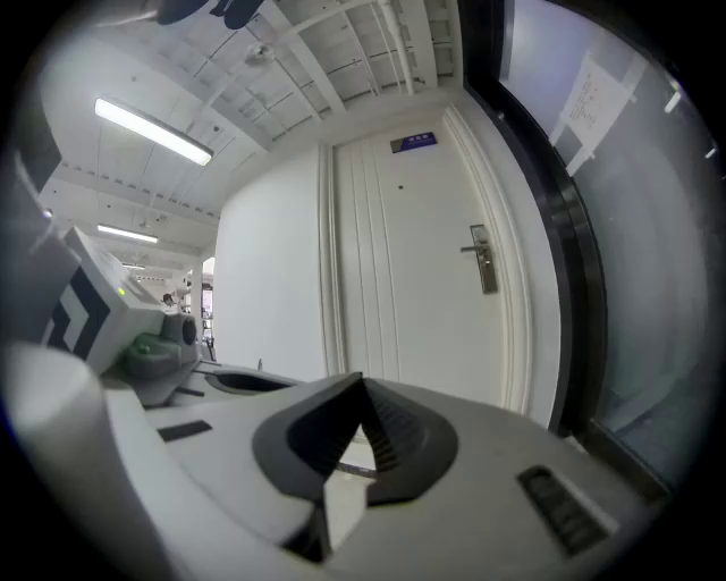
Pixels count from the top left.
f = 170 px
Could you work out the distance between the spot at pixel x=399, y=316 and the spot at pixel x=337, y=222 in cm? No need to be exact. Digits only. 63
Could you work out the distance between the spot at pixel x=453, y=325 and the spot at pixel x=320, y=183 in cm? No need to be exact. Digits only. 111
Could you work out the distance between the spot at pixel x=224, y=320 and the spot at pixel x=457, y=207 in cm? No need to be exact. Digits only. 188
